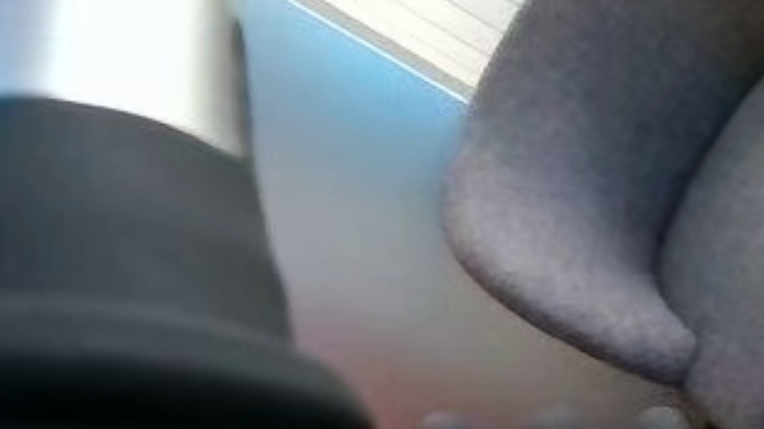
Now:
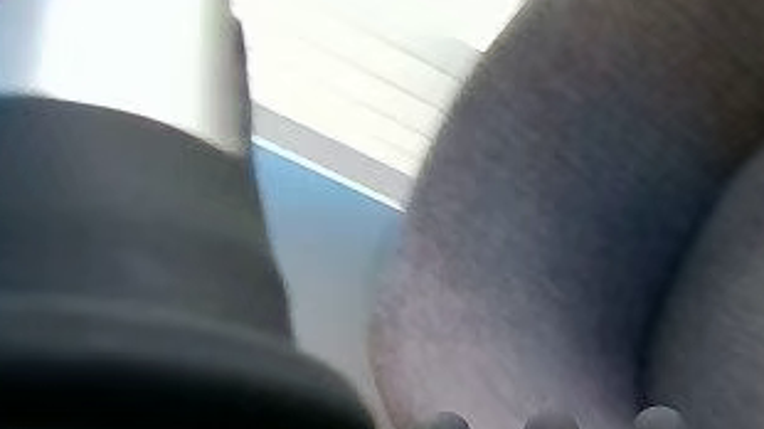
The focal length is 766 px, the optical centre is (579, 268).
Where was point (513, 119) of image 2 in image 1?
[567, 30]
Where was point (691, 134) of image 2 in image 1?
[717, 50]
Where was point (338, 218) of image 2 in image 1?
[414, 110]
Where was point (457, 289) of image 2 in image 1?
[512, 163]
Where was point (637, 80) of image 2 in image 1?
[674, 0]
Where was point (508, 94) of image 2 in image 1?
[564, 8]
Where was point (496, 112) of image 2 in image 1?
[553, 23]
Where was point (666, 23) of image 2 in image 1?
out of view
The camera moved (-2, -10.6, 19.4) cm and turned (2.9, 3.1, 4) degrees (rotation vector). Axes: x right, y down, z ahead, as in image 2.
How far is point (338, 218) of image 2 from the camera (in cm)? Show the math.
In image 1: (414, 110)
Lens distortion: small
Without the rotation = (414, 110) rotated by (-2.9, -3.1, -4) degrees = (362, 162)
Shift in y = 162 - 218 = -56 px
Pixels from centre = 162 - 268 = -106 px
Depth = (focal length * move down - pixels from centre * move ahead) / shift = (766 * (-10.6) - (-106) * 19.4) / (-56) = (-8119.6 - (-2056.4)) / (-56) = -6063.2 / (-56) = 108.3 cm
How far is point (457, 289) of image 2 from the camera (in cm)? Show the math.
In image 1: (512, 163)
Lens distortion: small
Without the rotation = (512, 163) rotated by (-2.9, -3.1, -4) degrees = (465, 208)
Shift in y = 208 - 289 = -81 px
Pixels from centre = 208 - 268 = -60 px
Depth = (focal length * move down - pixels from centre * move ahead) / shift = (766 * (-10.6) - (-60) * 19.4) / (-81) = (-8119.6 - (-1164)) / (-81) = -6955.6 / (-81) = 85.9 cm
